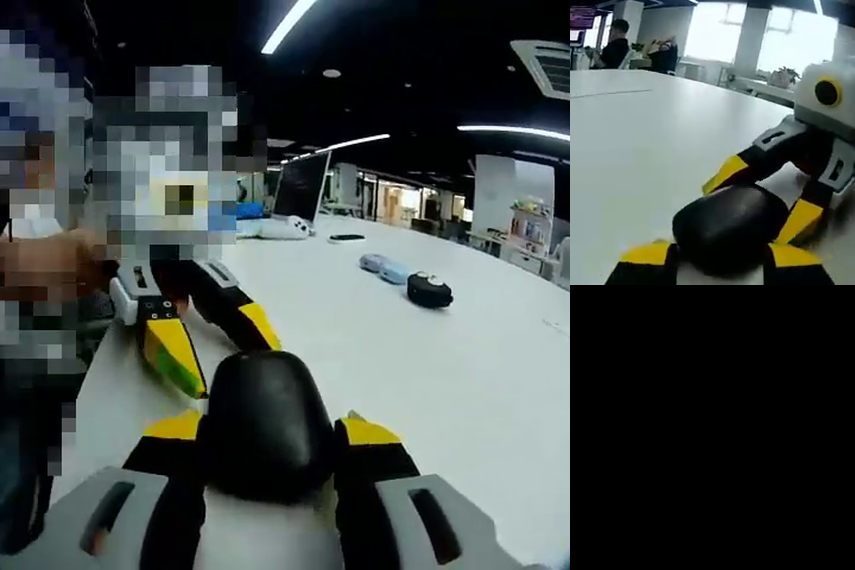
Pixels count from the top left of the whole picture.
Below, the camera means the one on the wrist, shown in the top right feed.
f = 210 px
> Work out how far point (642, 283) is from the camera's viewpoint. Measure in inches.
2.6in
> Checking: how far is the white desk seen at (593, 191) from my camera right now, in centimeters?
15.8cm
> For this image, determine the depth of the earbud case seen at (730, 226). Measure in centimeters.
12.1cm
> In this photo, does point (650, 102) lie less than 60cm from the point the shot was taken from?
yep
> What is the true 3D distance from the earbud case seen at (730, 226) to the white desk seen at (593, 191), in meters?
0.117m
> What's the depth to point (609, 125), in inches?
11.6in
